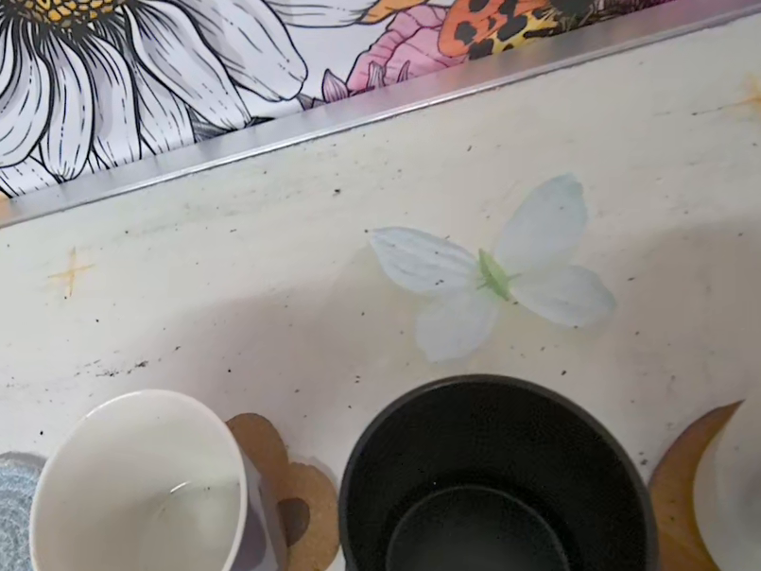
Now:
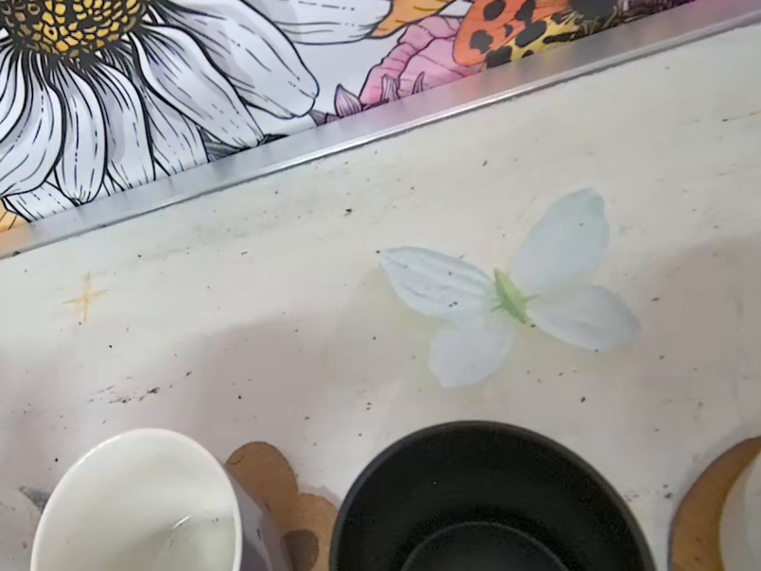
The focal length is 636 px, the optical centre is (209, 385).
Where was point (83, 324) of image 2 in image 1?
[69, 299]
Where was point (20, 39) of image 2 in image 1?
[11, 6]
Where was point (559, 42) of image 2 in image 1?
[538, 37]
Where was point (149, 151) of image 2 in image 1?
[136, 129]
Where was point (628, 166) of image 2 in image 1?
[605, 155]
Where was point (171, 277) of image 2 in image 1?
[159, 253]
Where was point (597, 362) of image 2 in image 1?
[577, 338]
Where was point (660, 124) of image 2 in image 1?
[635, 115]
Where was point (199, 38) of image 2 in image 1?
[193, 14]
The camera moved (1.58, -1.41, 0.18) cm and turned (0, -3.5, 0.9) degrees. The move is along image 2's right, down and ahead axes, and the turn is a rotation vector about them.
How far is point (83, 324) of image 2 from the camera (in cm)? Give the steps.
Same point in image 1: (69, 299)
Lens distortion: small
Corrected for the turn = (69, 299) rotated by (0, 3.5, -0.9) degrees = (108, 302)
Disparity in x = 108 - 83 = 25 px
Pixels from centre = 108 - 209 = -101 px
Depth = (focal length * move right - pixels from centre * move ahead) / disparity = (636 * 1.58 - (-101) * 0.18) / 25 = (1004.88 - (-18.18)) / 25 = 1023.06 / 25 = 40.9 cm
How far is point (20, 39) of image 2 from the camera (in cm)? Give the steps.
Same point in image 1: (11, 6)
Lens distortion: small, but non-square pixels can throw off triangulation
Depth by eye ~ 36.6 cm
